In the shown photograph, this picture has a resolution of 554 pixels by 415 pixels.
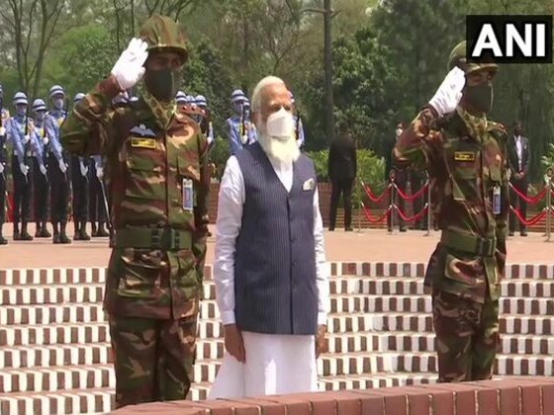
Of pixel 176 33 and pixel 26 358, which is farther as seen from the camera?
pixel 26 358

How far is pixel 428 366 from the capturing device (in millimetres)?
12888

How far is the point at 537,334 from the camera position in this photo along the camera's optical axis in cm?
1342

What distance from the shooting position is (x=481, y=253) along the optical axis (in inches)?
295

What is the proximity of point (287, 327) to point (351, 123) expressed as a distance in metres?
40.3

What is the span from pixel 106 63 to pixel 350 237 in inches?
1494

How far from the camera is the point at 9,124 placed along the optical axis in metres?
18.7

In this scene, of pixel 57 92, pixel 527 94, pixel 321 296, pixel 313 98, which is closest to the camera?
pixel 321 296

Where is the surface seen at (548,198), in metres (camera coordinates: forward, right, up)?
(20.94, 3.58, 0.12)

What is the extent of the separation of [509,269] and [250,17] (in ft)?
132

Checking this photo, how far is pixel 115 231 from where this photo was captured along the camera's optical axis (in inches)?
262

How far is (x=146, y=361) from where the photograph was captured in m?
6.50

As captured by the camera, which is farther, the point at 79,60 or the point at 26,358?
the point at 79,60

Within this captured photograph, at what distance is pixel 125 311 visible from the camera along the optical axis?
6.49 metres

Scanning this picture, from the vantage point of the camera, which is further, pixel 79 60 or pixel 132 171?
pixel 79 60

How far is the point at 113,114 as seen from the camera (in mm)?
6611

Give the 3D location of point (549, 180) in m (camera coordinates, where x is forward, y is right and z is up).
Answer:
(21.48, 3.69, 0.37)

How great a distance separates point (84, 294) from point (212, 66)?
4094 cm

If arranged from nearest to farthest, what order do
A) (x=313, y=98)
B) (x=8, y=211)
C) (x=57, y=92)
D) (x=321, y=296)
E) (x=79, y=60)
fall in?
(x=321, y=296) → (x=57, y=92) → (x=8, y=211) → (x=313, y=98) → (x=79, y=60)

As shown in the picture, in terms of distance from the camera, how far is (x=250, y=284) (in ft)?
21.0

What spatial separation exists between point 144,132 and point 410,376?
6.56 m

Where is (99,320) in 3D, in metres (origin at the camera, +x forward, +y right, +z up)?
(12.53, -1.40, -0.89)

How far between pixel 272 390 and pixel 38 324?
6284 millimetres
